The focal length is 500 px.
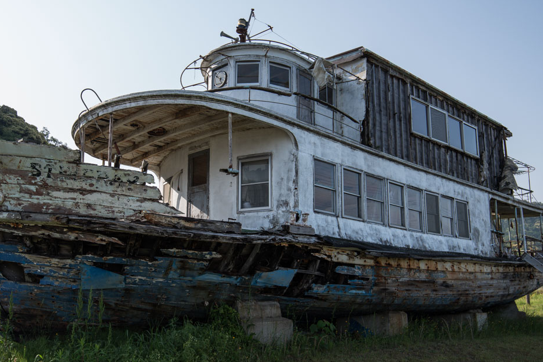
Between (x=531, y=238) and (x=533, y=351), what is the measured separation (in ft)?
21.7

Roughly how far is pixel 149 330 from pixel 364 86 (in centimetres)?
698

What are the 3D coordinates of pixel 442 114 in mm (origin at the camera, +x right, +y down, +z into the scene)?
(4482, -1734, 13411)

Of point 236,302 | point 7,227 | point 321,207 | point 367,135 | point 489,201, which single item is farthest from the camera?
point 489,201

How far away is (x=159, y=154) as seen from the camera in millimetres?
10532

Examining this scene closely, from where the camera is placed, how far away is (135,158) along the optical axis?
10.8 meters

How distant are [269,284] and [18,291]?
11.7ft

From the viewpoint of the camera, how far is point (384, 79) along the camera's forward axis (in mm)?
11672

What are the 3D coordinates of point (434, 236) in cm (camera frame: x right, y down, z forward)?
(374, 127, 1165)

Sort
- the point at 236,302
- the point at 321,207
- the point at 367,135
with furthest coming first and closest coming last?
the point at 367,135 > the point at 321,207 > the point at 236,302

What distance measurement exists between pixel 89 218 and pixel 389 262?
589cm

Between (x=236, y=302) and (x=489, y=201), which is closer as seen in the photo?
(x=236, y=302)

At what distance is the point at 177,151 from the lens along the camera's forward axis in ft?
33.0

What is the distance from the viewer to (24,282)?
19.4 ft

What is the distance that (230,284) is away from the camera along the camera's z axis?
7.24 meters

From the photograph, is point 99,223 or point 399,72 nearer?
point 99,223

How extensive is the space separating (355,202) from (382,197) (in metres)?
0.97

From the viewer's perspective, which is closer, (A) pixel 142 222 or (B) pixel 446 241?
(A) pixel 142 222

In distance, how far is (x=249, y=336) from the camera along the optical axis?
701 cm

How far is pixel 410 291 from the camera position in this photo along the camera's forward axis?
10.1 meters

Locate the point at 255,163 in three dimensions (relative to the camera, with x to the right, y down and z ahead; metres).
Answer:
(-0.29, -0.30, 8.71)

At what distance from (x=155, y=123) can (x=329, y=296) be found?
14.1ft

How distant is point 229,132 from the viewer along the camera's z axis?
24.5 feet
